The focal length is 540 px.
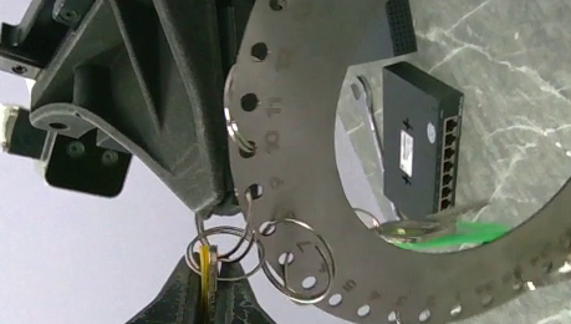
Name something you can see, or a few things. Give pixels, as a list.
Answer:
- keyring (233,115)

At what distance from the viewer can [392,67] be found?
1.846ft

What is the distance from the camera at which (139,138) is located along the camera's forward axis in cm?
16.5

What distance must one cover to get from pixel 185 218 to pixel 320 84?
586 millimetres

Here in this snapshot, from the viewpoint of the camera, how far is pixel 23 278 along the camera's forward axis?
0.633 meters

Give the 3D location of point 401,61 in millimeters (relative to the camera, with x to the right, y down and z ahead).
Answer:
(116, -101, 569)

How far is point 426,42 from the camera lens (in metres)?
0.529

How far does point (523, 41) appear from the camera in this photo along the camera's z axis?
0.409 metres

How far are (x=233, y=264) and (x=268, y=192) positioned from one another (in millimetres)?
20

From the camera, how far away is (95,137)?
0.851 ft

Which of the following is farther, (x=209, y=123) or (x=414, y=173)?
(x=414, y=173)

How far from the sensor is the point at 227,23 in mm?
160

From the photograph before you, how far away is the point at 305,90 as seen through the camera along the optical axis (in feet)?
0.432

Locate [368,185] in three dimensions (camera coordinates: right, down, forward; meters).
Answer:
(0.112, 0.033, 0.747)

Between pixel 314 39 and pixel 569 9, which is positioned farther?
pixel 569 9

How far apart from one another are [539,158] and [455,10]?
143mm

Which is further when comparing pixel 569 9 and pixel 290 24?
pixel 569 9
